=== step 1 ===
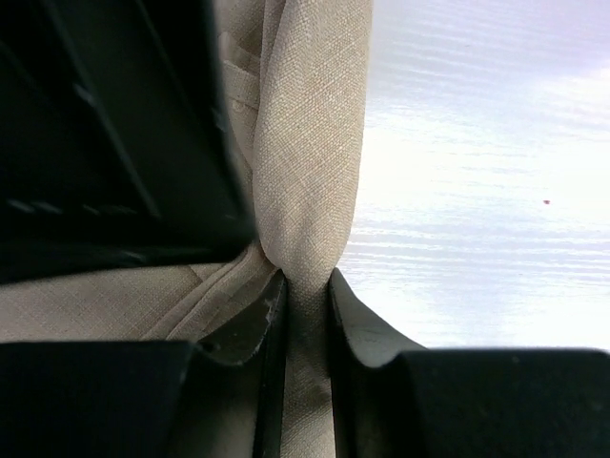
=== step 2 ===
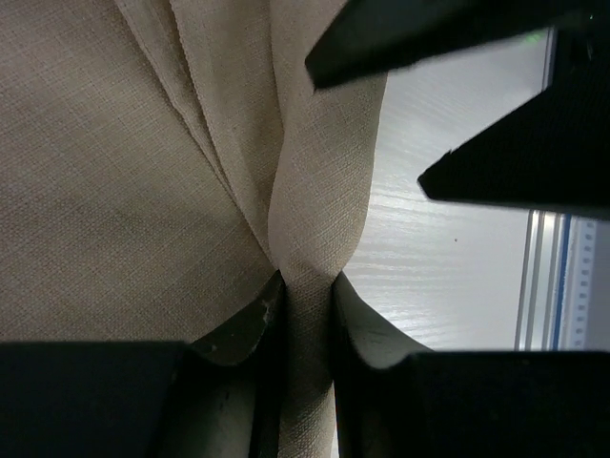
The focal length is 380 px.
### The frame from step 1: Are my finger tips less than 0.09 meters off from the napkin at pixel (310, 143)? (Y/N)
Y

